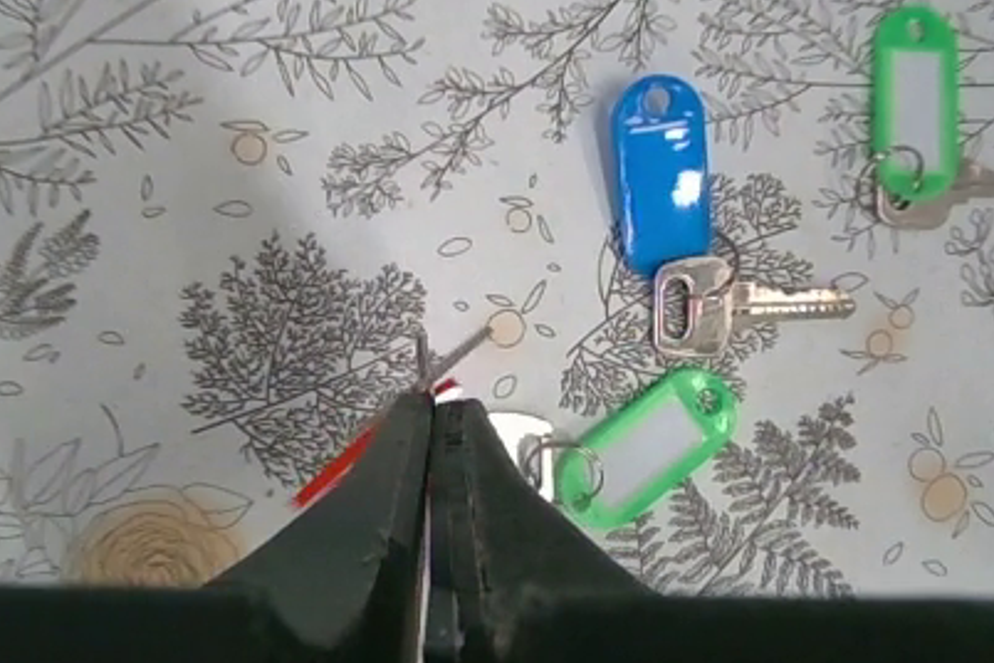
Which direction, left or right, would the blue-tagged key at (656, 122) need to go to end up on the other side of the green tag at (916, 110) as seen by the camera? right
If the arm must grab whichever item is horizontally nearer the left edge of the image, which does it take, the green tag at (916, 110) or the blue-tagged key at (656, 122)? the blue-tagged key
